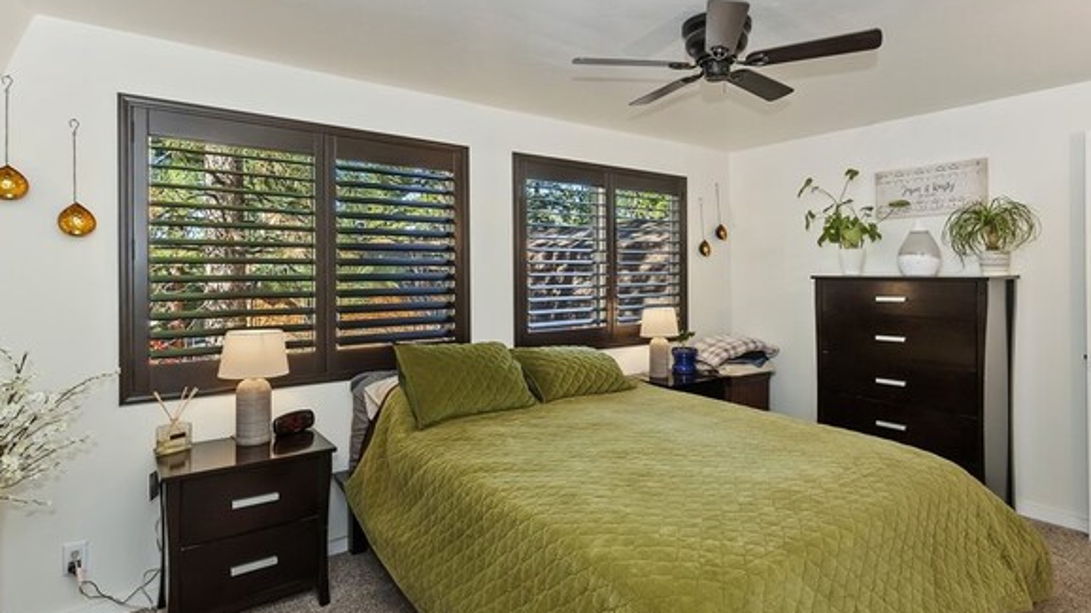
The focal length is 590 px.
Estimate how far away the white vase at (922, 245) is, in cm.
358.0
